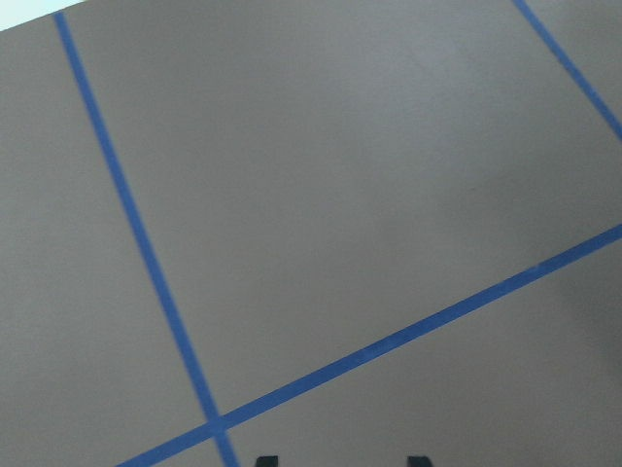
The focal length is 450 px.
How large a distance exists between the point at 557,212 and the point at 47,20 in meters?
0.488

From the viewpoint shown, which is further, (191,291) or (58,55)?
(58,55)

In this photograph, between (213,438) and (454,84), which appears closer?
(213,438)

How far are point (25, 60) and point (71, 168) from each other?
0.410 feet

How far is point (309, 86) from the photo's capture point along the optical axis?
401 mm

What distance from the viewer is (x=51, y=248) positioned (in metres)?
0.358

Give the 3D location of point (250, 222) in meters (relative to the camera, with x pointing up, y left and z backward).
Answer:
(0.011, 0.049, -0.363)

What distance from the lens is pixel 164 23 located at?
0.423 meters

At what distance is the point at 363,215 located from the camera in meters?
0.364

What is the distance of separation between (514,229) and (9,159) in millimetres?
423

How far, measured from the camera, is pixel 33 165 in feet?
1.247

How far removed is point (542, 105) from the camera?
0.393 m

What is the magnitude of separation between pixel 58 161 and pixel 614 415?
471 mm

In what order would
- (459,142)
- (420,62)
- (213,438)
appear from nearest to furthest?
(213,438)
(459,142)
(420,62)

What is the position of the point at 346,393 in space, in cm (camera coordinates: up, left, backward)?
(-11.2, -2.5, -32.3)

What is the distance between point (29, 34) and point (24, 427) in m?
0.346

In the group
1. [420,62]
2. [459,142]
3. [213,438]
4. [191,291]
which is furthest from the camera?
[420,62]

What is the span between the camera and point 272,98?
398 millimetres

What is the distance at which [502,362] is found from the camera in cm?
32.8

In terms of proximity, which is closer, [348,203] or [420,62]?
[348,203]

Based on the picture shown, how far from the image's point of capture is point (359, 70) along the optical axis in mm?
406

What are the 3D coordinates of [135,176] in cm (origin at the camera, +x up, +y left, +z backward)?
(5.0, 14.6, -37.6)
